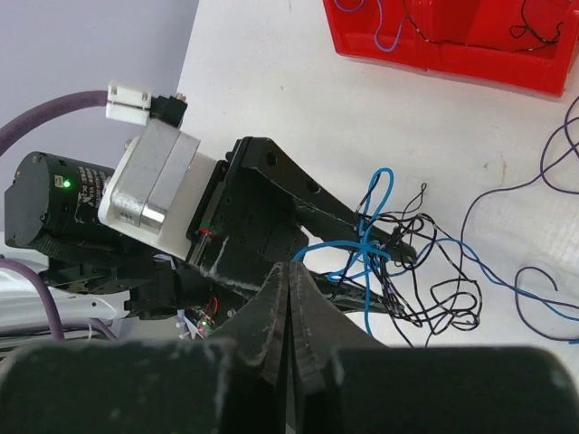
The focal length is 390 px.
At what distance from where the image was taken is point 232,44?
630 millimetres

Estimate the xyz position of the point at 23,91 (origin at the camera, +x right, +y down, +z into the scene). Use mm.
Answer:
(-448, -211, 656)

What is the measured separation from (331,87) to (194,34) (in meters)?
0.353

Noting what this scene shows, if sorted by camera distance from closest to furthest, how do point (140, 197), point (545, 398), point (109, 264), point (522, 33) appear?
1. point (545, 398)
2. point (140, 197)
3. point (109, 264)
4. point (522, 33)

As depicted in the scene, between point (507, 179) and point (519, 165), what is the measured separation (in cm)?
1.5

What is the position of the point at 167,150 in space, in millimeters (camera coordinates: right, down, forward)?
(-55, -30, 176)

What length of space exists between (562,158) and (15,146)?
804 millimetres

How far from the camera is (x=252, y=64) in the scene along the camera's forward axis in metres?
0.592

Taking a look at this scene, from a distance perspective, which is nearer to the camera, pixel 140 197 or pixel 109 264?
pixel 140 197

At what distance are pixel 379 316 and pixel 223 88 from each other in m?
0.434

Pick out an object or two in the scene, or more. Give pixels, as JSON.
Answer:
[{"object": "blue cable", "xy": [336, 243]}]

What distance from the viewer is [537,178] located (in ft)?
1.086

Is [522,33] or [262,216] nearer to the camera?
[262,216]

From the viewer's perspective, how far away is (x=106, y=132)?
0.767m

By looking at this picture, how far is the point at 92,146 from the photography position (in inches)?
30.10

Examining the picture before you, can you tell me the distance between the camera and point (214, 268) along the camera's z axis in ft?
0.648

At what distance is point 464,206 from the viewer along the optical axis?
370mm

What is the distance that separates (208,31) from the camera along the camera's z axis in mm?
679
